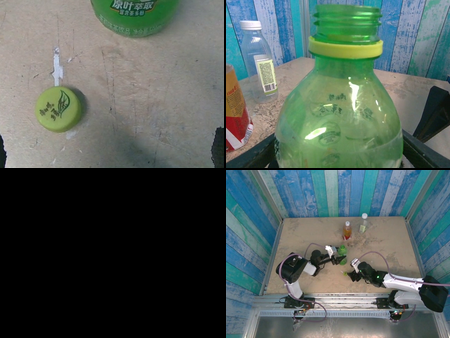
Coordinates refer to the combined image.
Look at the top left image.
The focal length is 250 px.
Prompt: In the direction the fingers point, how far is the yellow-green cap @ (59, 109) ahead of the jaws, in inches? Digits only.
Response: 2.3

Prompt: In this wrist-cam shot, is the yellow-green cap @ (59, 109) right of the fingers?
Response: No

